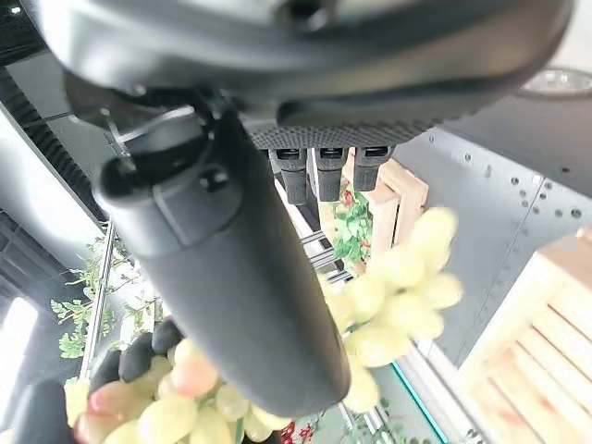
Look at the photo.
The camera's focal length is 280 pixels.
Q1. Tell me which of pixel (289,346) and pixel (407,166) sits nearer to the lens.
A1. pixel (289,346)

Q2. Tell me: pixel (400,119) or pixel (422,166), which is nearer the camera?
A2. pixel (400,119)

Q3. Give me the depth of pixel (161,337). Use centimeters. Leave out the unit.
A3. 18.8

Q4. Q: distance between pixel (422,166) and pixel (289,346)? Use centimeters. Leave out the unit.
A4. 59.8

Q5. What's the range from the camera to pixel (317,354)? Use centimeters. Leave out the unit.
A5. 6.7

